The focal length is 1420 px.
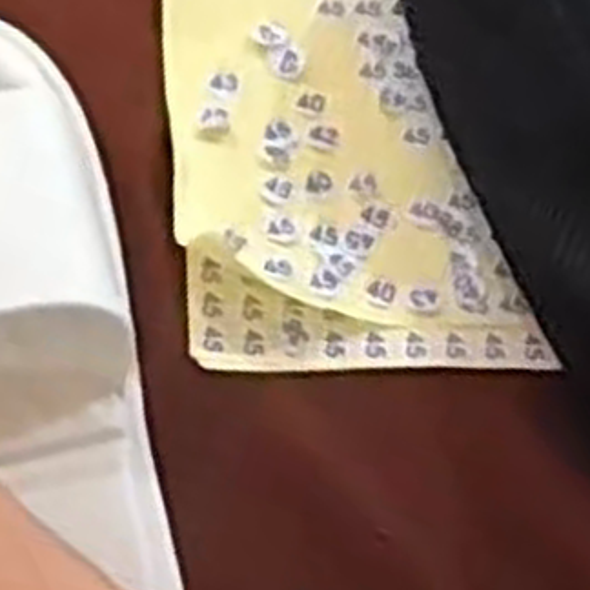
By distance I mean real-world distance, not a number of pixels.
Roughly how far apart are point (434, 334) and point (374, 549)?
79mm

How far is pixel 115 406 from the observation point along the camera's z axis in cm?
46.3

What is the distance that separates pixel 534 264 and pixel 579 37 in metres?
0.079

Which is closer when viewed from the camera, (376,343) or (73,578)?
(73,578)

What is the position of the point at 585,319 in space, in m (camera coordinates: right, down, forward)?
(0.100, 0.009, 0.494)

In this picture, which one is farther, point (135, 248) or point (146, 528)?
point (135, 248)

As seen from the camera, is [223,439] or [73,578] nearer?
[73,578]

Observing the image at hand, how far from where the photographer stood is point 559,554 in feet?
1.548

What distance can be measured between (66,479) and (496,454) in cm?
14.7

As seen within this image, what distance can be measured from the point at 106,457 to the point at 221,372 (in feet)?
0.168

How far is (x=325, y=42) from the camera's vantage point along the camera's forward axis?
0.549m

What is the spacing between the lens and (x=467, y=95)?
1.709 ft

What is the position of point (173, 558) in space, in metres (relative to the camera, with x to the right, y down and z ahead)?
(-0.038, 0.083, 0.444)

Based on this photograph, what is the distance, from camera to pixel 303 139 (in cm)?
53.0

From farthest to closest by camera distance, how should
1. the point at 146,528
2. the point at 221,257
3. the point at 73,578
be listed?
the point at 221,257
the point at 146,528
the point at 73,578

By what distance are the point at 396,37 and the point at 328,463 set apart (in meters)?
0.170

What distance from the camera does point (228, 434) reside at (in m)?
0.477

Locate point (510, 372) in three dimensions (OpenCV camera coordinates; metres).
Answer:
(0.075, 0.027, 0.495)

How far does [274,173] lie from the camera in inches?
20.45

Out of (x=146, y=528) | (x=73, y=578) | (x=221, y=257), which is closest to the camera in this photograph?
(x=73, y=578)

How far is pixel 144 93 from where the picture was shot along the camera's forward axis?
52.9cm

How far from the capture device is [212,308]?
48.8cm
